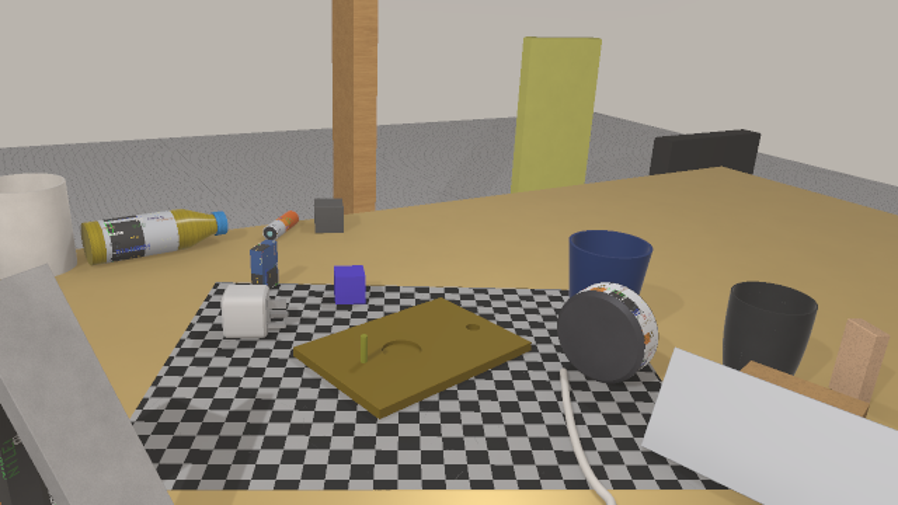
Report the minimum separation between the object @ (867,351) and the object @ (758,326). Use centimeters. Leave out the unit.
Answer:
3.6
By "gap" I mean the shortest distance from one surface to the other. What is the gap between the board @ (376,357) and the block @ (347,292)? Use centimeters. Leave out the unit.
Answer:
5.1
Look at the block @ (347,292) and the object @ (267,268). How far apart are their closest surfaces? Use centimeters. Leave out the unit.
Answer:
6.7
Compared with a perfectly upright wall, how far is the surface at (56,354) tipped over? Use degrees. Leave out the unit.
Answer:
29
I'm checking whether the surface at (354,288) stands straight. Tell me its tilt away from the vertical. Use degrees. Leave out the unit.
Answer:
0
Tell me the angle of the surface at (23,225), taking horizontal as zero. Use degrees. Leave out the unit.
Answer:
90
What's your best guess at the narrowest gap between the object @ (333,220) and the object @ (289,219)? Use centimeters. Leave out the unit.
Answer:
2.1
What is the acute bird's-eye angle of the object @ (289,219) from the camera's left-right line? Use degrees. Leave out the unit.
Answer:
79
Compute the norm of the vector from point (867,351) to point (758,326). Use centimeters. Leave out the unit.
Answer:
10.0
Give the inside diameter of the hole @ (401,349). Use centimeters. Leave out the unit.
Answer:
3.6
